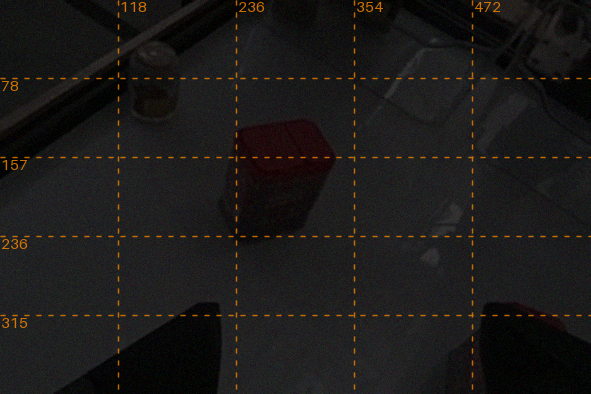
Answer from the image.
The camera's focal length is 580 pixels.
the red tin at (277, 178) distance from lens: 39 cm
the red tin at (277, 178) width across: 7 cm
